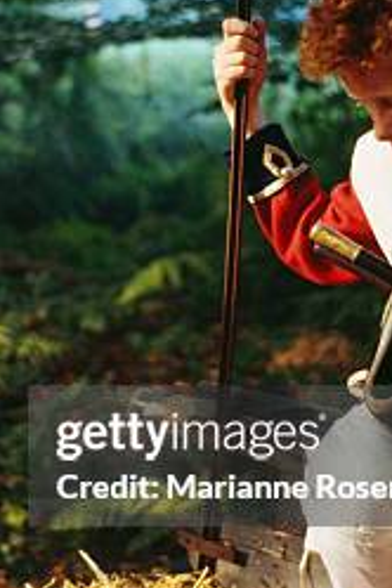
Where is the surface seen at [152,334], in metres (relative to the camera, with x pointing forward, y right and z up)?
(5.79, -0.20, -0.18)

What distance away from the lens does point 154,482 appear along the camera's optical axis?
13.1 feet

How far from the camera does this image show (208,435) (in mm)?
3778

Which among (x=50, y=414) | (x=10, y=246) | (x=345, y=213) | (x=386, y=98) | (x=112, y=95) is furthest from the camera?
(x=112, y=95)

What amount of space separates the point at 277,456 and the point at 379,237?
2.45 ft

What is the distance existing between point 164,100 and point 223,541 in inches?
295

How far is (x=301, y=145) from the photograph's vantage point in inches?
218

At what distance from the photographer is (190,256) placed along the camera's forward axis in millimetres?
5978

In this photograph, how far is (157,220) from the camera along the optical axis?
7.02m

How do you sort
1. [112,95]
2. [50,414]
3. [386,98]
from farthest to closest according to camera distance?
[112,95], [50,414], [386,98]

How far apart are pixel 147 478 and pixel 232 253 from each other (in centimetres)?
175

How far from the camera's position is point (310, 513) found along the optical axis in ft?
7.50

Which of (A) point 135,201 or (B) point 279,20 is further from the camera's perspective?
(A) point 135,201

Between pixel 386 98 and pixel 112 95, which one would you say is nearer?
pixel 386 98

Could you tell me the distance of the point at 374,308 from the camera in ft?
16.5

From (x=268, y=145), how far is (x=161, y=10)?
3064 mm

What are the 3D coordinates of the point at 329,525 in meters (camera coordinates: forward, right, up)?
(2.25, 0.23, -0.40)

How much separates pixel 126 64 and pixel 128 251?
362 centimetres

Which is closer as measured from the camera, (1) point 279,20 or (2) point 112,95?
(1) point 279,20

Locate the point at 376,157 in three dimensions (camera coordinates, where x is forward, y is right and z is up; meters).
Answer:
(2.34, 0.33, 0.25)

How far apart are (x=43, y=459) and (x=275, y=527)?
81.5 inches

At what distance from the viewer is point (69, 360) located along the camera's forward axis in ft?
18.0

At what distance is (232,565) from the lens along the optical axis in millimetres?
2847
